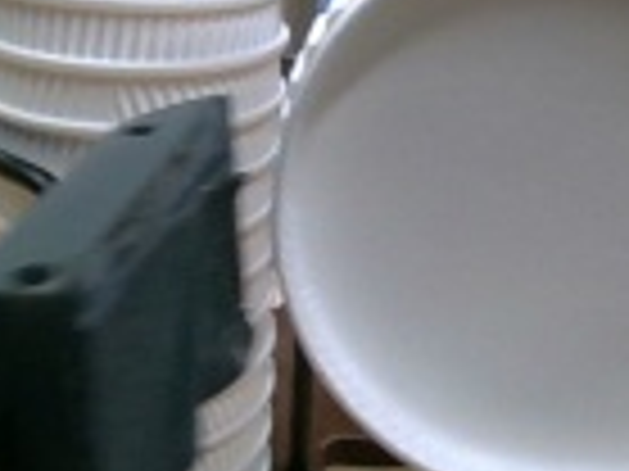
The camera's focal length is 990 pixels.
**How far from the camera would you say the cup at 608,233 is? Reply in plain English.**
The camera depth at the cup at 608,233 is 10.0 cm.

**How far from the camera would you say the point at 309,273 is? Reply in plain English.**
The camera depth at the point at 309,273 is 10.4 cm.

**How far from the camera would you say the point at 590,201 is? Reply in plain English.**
The camera depth at the point at 590,201 is 9.9 cm.

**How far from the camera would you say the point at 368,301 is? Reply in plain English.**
The camera depth at the point at 368,301 is 10.5 cm.

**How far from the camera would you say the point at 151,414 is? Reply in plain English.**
The camera depth at the point at 151,414 is 8.9 cm.

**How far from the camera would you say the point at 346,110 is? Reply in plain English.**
The camera depth at the point at 346,110 is 9.8 cm.

